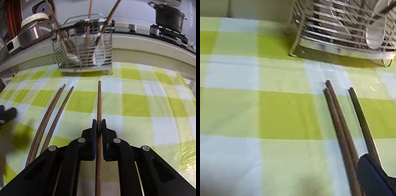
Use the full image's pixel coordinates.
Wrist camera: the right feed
Find the distance between point (294, 114) and the camera. Round it.
21 cm.

Need depth of the white spoon at pixel (375, 31) from the camera. Round it.
26 cm.

How far are the white spoon at pixel (375, 31) and point (258, 168) from each other? Round it.
22 cm.

